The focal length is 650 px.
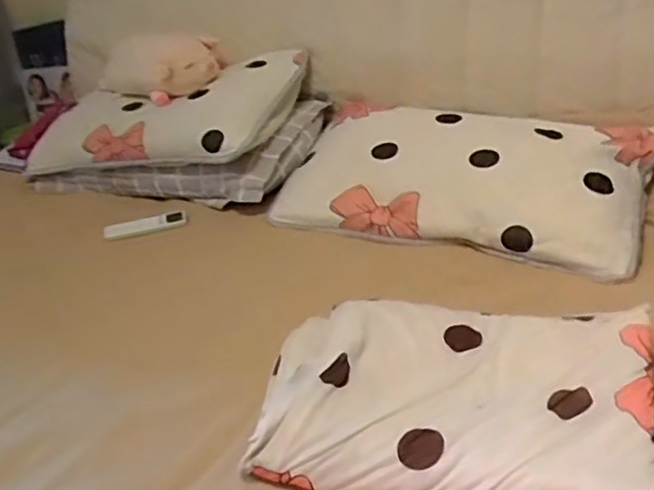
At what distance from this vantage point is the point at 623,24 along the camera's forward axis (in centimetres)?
133.0

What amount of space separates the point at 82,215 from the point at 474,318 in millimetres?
1047

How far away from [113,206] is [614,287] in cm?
112.7

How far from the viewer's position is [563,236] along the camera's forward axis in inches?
42.88

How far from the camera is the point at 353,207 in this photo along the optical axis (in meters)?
1.267

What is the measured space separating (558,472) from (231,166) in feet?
3.126

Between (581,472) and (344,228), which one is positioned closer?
(581,472)

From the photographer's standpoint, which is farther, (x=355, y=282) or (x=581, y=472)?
(x=355, y=282)

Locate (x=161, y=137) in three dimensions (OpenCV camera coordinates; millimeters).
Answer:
(-362, -236, 1423)

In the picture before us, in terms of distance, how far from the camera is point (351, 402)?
2.507 feet

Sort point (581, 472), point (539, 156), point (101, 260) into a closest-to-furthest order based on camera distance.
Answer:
point (581, 472)
point (539, 156)
point (101, 260)

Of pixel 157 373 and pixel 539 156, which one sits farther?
pixel 157 373

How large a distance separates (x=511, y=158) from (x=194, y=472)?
2.589ft

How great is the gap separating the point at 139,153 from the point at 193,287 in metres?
0.332

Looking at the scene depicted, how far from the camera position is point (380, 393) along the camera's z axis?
0.776m

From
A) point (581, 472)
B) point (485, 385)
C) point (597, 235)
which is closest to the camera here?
point (581, 472)

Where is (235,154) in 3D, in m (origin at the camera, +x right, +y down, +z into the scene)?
(-0.195, -0.192, 1.373)

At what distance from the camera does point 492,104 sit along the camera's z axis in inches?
55.38

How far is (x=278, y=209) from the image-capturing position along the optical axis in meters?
1.336

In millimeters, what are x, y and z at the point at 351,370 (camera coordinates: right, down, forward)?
(30, 159, 811)

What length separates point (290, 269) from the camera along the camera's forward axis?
1.354m

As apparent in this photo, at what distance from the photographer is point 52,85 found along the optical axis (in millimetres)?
2253

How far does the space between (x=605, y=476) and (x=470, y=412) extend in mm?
155
